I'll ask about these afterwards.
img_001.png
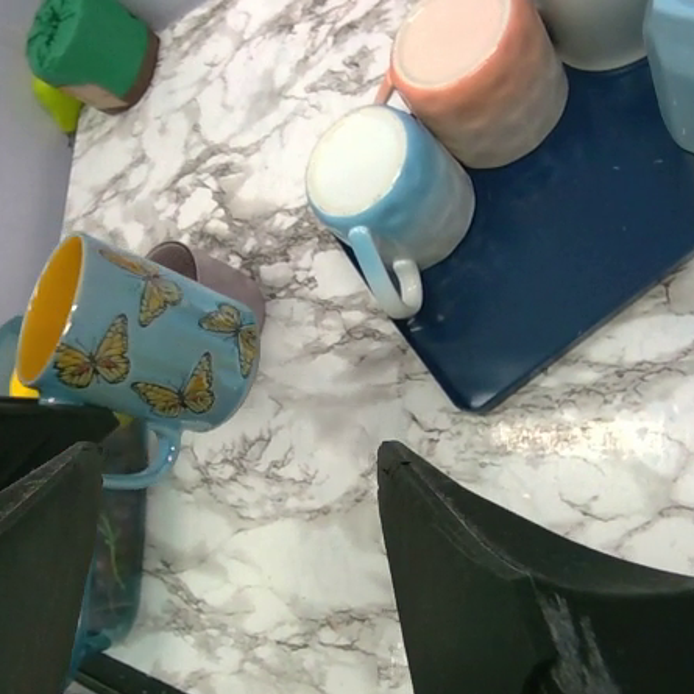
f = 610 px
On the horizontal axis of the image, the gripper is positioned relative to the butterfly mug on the right.
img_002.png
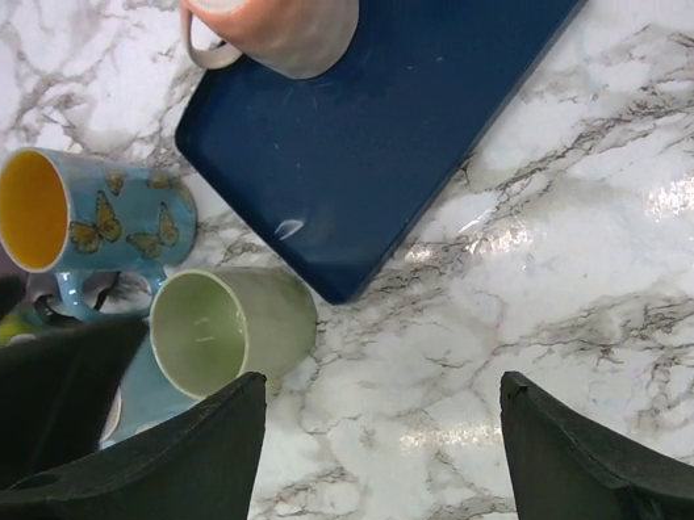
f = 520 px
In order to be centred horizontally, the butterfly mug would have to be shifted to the right.
